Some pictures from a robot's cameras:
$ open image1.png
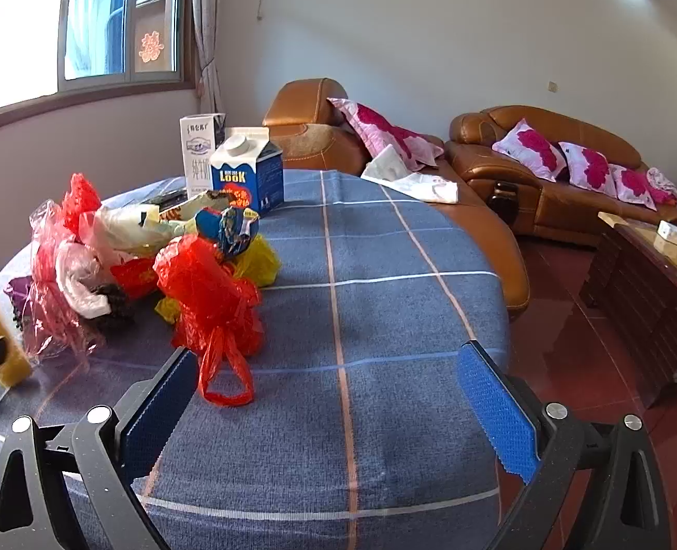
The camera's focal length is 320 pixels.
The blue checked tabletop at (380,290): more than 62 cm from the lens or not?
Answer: No
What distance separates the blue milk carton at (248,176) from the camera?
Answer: 36.1 cm
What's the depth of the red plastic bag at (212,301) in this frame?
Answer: 16.0 cm
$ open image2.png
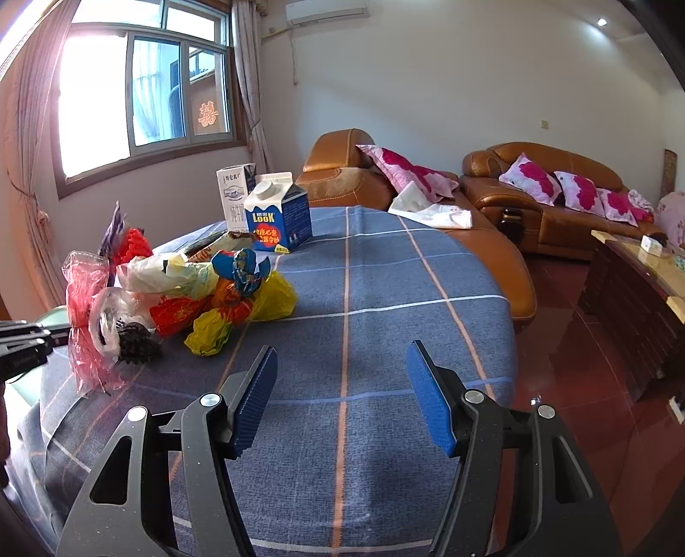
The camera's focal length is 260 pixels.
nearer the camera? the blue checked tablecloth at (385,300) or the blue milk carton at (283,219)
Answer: The blue checked tablecloth
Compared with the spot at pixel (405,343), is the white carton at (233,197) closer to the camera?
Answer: No
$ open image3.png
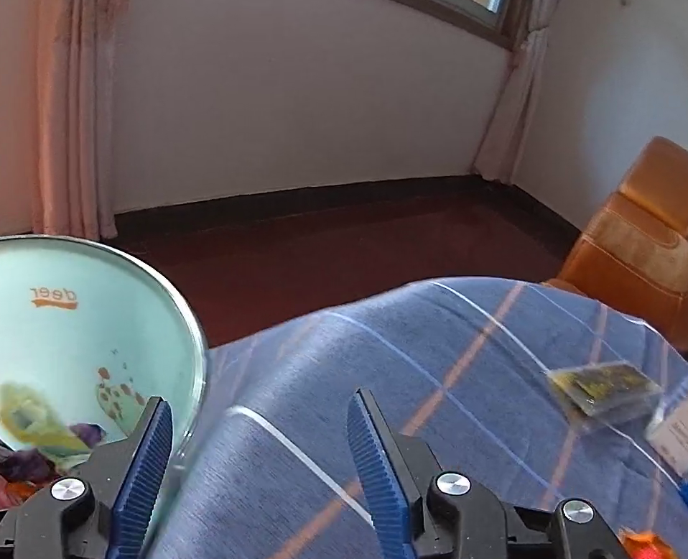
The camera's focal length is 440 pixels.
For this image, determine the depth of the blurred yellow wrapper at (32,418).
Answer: 27.2 cm
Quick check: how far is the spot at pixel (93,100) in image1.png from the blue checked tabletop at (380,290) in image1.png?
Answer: 181.0 cm
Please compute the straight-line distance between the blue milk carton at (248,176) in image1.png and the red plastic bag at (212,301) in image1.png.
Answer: 24.4 cm
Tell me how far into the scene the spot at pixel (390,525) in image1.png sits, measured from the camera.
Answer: 10.2 cm
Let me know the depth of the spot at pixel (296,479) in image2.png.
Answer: 10.0 cm
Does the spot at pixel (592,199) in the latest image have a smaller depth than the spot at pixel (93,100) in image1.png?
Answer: No
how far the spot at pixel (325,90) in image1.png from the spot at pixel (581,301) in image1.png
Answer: 166.7 cm
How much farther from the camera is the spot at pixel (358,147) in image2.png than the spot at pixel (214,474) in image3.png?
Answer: 118.7 cm
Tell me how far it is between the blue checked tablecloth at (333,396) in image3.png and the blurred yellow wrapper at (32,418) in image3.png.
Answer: 24.9 cm
